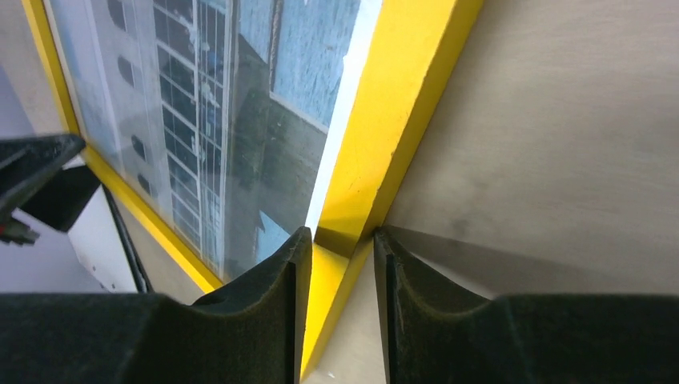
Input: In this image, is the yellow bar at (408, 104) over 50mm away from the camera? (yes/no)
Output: yes
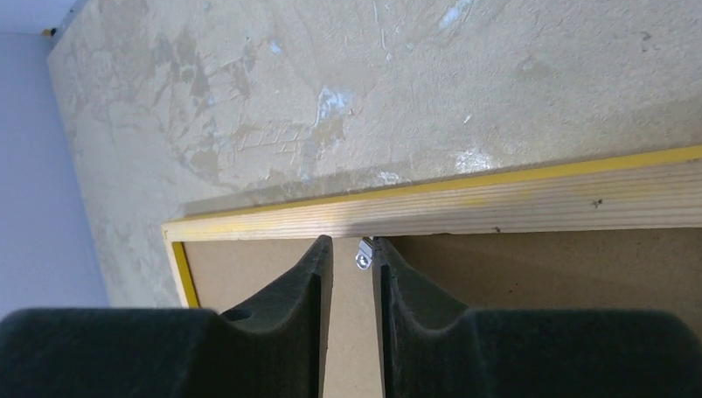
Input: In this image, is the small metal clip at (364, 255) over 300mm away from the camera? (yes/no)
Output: no
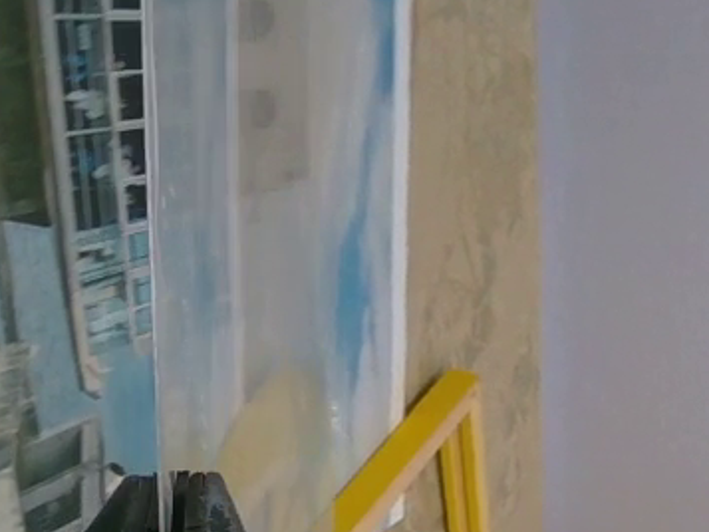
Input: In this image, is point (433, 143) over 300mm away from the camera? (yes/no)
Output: yes
